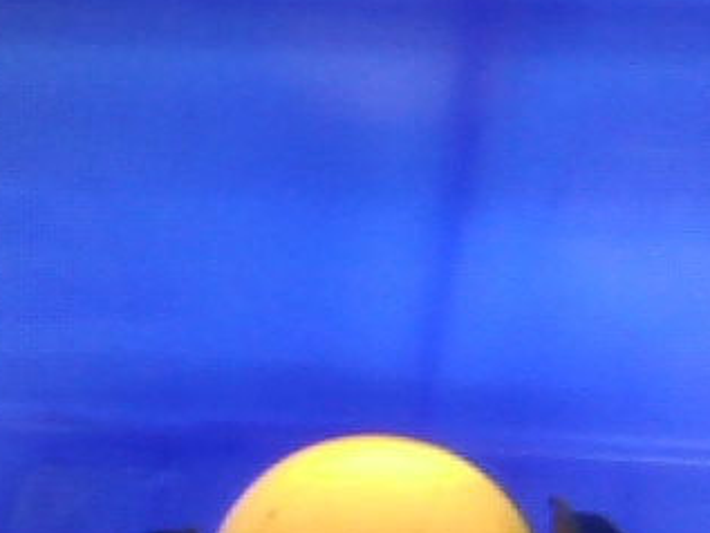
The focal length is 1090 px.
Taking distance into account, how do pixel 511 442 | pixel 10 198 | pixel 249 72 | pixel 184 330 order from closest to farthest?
pixel 249 72 < pixel 10 198 < pixel 184 330 < pixel 511 442

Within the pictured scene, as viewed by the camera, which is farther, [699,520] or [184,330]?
[699,520]

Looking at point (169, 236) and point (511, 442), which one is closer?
point (169, 236)

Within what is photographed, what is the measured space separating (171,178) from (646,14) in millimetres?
51

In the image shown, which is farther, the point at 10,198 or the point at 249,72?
the point at 10,198

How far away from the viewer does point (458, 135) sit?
0.10 meters

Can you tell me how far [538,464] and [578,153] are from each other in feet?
0.32

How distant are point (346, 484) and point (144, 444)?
9.5 centimetres

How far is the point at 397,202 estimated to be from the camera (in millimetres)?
117

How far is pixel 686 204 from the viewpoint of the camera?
114mm

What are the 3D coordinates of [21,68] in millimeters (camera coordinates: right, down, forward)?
(-30, -18, 99)

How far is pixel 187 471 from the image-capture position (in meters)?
0.20

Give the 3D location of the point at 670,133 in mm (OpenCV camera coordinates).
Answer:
(30, -12, 103)

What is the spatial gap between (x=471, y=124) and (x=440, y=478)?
0.04 meters

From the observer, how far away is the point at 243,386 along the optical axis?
0.17 metres

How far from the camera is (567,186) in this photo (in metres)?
0.11

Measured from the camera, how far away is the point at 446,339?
5.90 inches

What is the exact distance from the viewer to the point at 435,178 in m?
0.11

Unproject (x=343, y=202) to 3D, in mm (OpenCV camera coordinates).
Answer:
(-1, -7, 117)

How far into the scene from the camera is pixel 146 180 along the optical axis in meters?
0.12

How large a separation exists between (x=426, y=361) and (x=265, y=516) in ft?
0.17

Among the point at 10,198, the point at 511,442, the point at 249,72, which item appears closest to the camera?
the point at 249,72

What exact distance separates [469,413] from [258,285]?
54 mm
